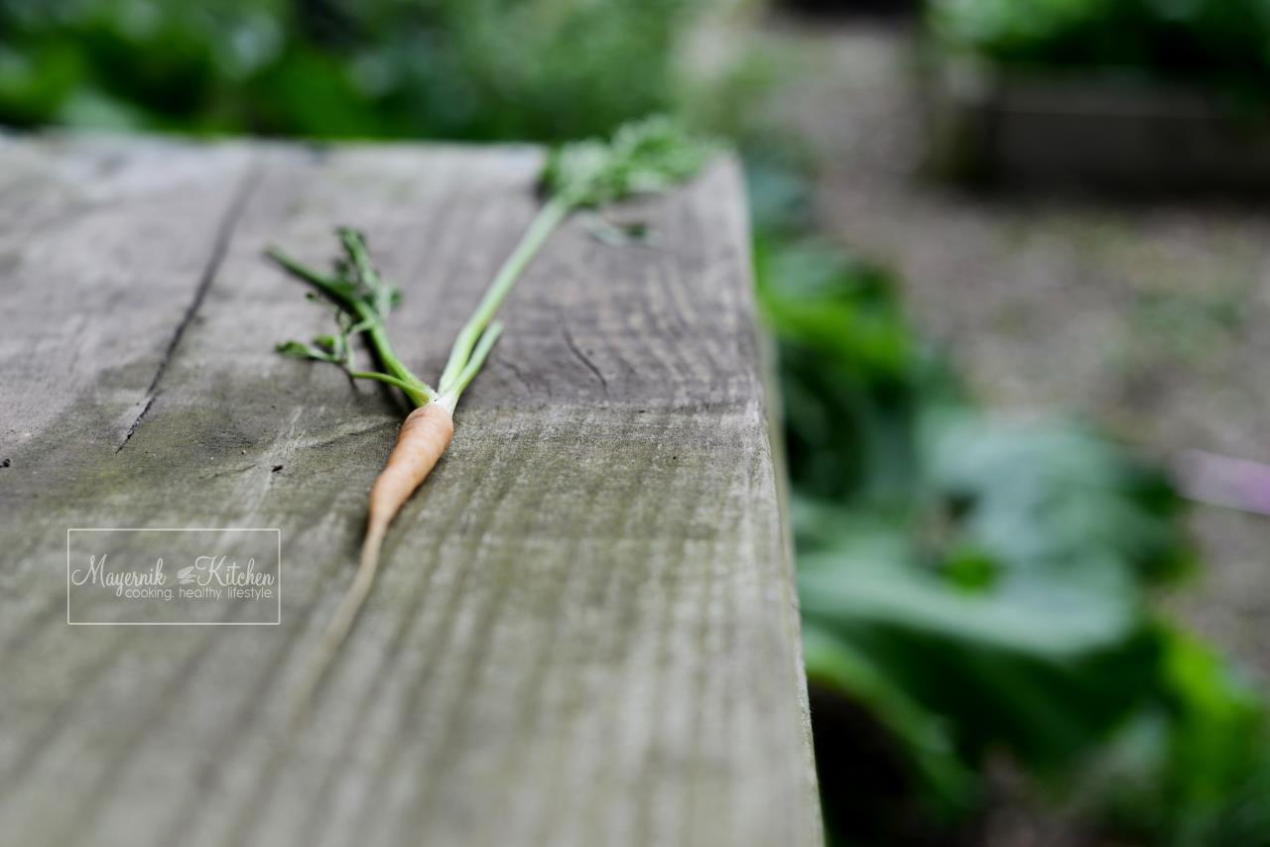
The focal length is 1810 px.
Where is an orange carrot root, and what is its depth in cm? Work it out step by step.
Position in the image: (381, 512)
Edges: (293, 728), (437, 403)
Span in pixels = √((437 - 293)² + (728 - 403)²) = 355 px
True span ≈ 6.2 cm
Depth = focal length · true span / span in pixels = 1810 · 6.2 / 355 = 31.6 cm
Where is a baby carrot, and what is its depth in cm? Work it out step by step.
Position in the image: (471, 347)
Edges: (294, 723), (654, 118)
Span in pixels = √((654 - 294)² + (723 - 118)²) = 704 px
True span ≈ 15.4 cm
Depth = focal length · true span / span in pixels = 1810 · 15.4 / 704 = 39.6 cm
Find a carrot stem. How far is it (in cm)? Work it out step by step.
Position in the image: (500, 293)
Edges: (440, 389), (559, 195)
Span in pixels = √((559 - 440)² + (389 - 195)²) = 228 px
True span ≈ 5.1 cm
Depth = focal length · true span / span in pixels = 1810 · 5.1 / 228 = 40.5 cm
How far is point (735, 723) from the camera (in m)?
0.28
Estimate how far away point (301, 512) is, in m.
0.32
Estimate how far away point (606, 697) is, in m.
0.28
